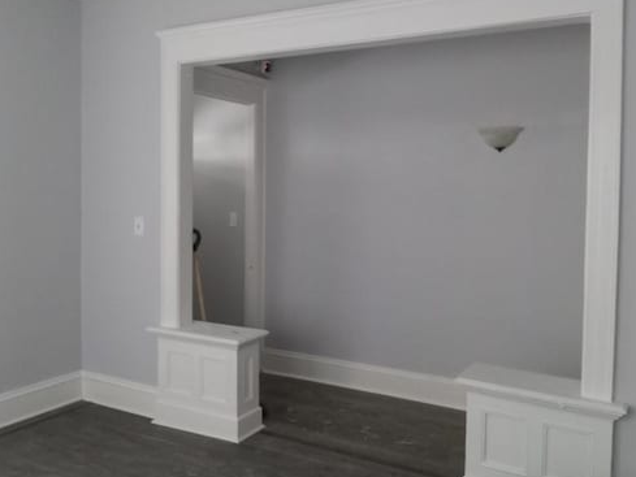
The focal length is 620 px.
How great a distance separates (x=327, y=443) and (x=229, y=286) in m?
2.01

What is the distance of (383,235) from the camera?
15.3 feet

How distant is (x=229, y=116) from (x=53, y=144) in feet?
5.08

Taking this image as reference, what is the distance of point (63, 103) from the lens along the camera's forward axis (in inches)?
162

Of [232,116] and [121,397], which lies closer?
[121,397]

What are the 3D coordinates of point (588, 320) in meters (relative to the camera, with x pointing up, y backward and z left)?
(-0.36, -2.83, -1.19)

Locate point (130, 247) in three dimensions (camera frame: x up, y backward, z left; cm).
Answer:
(-6, -412, 125)

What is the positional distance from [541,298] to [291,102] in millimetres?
2377

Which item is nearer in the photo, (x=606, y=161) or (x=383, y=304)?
(x=606, y=161)

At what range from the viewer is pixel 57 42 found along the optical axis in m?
4.05

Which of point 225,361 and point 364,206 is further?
point 364,206

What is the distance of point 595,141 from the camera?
2.75 m

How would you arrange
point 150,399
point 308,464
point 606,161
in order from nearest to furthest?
point 606,161, point 308,464, point 150,399

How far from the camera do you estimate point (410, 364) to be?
15.1 feet

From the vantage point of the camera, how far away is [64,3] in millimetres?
4080

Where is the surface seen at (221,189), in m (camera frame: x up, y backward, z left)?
(0.43, -5.33, 0.83)

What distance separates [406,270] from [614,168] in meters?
2.04

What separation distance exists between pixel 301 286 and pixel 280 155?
42.4 inches

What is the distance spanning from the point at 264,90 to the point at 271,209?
0.98 metres

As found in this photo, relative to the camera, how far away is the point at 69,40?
163 inches

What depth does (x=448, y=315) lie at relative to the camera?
176 inches

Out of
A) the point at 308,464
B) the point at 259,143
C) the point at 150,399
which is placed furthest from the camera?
the point at 259,143

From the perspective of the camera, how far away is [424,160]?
175 inches
